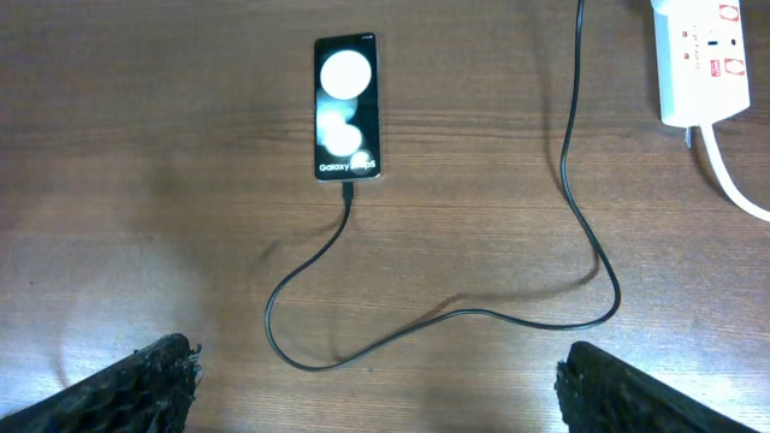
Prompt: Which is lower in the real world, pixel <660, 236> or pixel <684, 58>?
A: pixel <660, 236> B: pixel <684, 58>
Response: A: pixel <660, 236>

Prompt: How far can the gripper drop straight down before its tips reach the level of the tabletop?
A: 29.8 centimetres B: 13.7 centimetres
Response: A: 29.8 centimetres

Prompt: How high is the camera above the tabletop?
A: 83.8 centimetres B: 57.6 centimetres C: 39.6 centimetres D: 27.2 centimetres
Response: C: 39.6 centimetres

